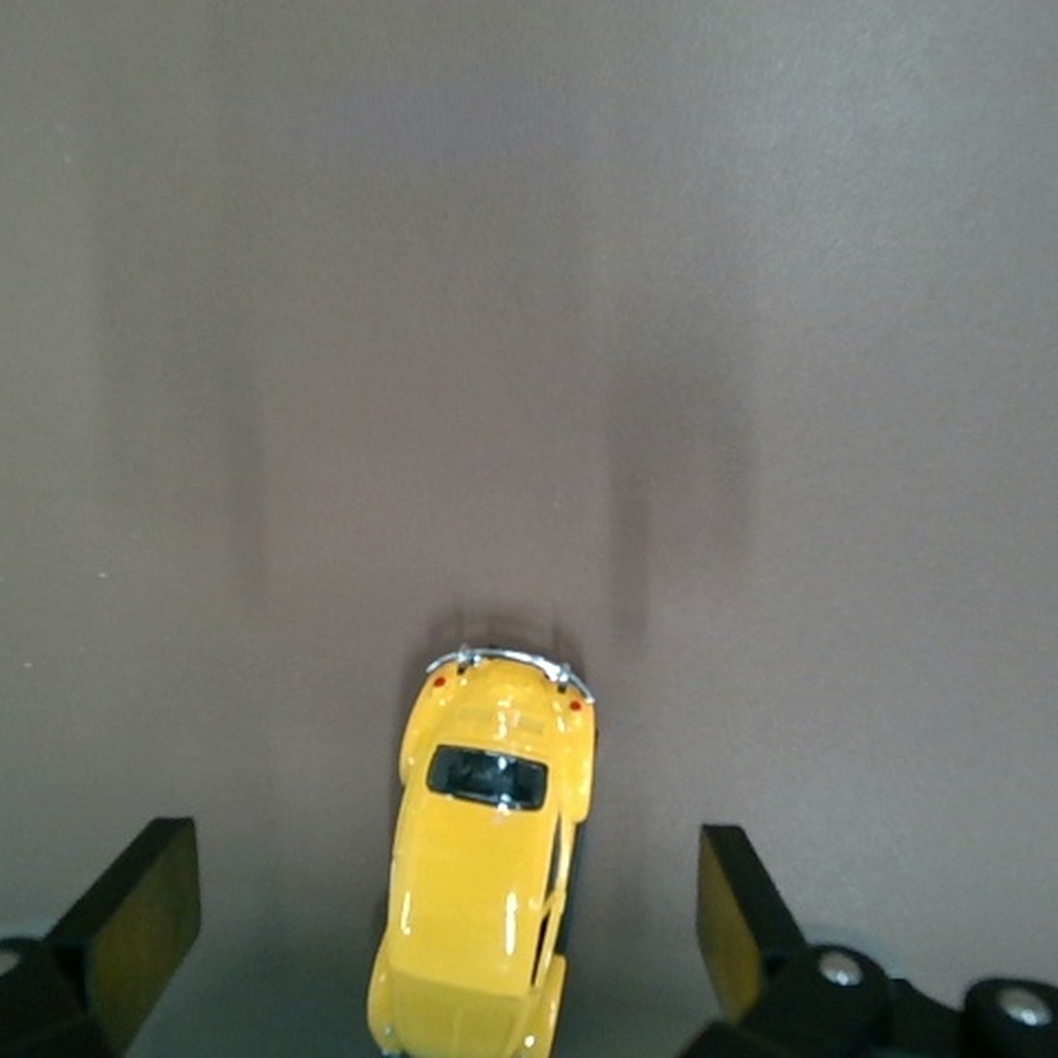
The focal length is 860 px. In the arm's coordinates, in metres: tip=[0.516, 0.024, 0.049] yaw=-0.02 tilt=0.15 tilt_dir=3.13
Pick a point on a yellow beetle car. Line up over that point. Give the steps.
Yellow beetle car: pixel (499, 737)
Where the gripper would land: (470, 809)
Gap right in the image ≈ 0.006 m
Gap up in the image ≈ 0.014 m
Image right, in the arm's axes = (cos(yaw), sin(yaw)) = (cos(-0.02), sin(-0.02)) = (1.000, -0.020)
Image up, in the arm's axes = (-sin(yaw), cos(yaw)) = (0.020, 1.000)
Move = gap right * image right + gap up * image up = 0.006 * (1.000, -0.020) + 0.014 * (0.020, 1.000) = (0.006, 0.014) m
Goal = tip + move = (0.516, 0.024) + (0.006, 0.014) = (0.522, 0.038) m
Length of the move = sqrt(0.006^2 + 0.014^2) = 0.015 m
Lined up before moving (within 0.02 m)? 0.015 < 0.02, so yes
